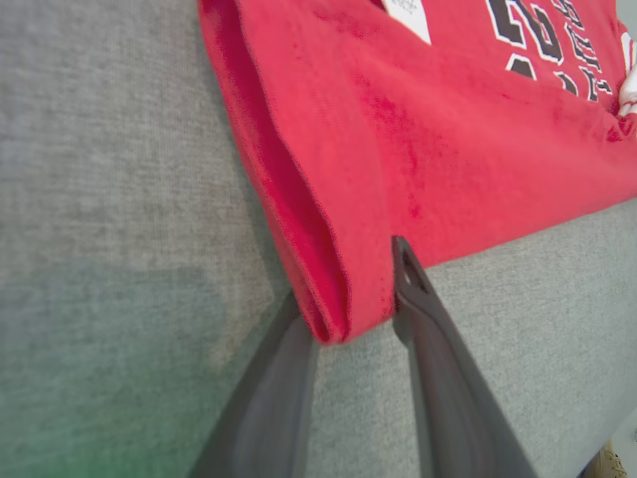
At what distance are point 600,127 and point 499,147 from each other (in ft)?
0.425

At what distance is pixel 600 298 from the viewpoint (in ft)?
0.588

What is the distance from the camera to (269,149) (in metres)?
0.082

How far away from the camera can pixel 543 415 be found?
147 mm

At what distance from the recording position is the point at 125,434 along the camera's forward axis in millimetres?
71

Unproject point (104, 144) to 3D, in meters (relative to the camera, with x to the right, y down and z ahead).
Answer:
(-0.045, -0.020, 0.072)

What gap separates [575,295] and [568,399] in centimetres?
5.6

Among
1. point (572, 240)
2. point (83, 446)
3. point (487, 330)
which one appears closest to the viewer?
point (83, 446)

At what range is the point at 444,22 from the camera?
0.410 ft

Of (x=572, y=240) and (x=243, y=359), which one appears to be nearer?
(x=243, y=359)

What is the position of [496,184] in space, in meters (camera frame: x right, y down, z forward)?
(0.069, -0.021, 0.119)

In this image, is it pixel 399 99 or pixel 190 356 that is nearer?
pixel 190 356

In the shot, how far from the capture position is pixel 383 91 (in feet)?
0.319

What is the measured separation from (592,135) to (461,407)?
0.211 meters

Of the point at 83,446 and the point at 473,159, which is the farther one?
the point at 473,159

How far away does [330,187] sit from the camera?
81mm

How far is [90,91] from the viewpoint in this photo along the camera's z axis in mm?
71

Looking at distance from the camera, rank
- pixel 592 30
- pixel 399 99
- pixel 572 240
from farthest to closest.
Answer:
1. pixel 592 30
2. pixel 572 240
3. pixel 399 99

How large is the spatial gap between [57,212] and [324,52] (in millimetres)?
73

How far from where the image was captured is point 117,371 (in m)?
0.071

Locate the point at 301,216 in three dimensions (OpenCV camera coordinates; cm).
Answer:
(-0.4, -0.6, 8.3)

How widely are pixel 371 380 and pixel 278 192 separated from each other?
0.063m

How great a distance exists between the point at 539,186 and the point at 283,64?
0.121 meters
